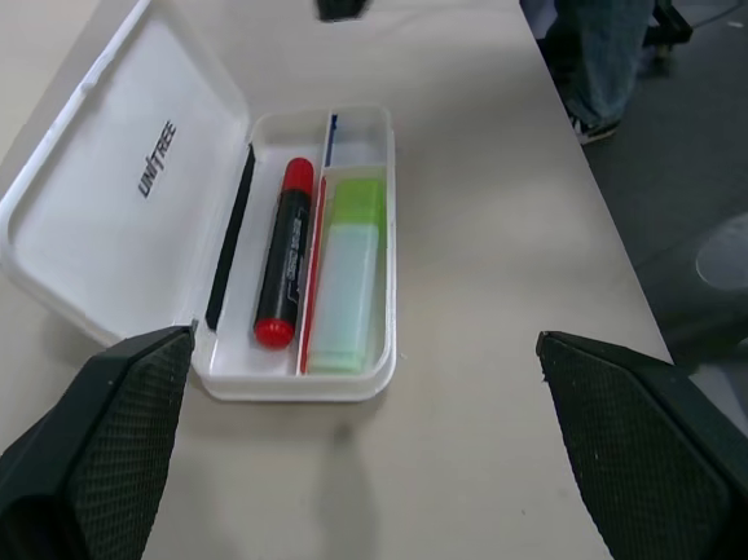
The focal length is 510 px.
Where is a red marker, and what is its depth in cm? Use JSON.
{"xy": [285, 252], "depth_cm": 23.2}
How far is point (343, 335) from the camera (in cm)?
20.3
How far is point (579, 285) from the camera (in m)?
0.229
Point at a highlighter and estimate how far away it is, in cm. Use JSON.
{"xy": [347, 277], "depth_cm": 22.0}
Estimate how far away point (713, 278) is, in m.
0.272
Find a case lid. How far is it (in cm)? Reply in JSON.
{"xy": [115, 194], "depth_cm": 18.2}
